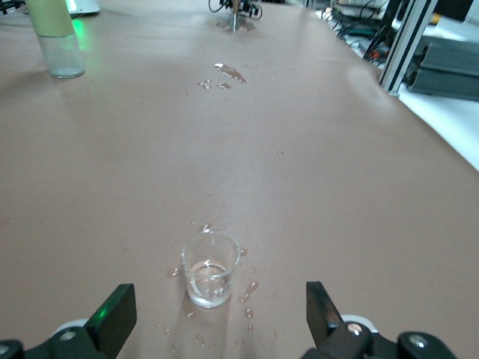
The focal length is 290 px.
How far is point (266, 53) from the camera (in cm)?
90.1
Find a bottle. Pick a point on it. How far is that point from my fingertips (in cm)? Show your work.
Where the fingertips would meet: at (222, 286), depth ≈ 16.4 cm
Bottle: at (50, 18), depth ≈ 55.4 cm
Ahead = object depth - fingertip depth = 55.4 - 16.4 = 39.0 cm
Right of the fingertips ≈ -35.7 cm
Down from the fingertips ≈ -37.3 cm
Straight-line distance = √(ahead² + right² + down²) = √(39.0² + (-35.7)² + (-37.3)²) = 64.7 cm
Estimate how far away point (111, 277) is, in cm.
28.6
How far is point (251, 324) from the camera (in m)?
0.264
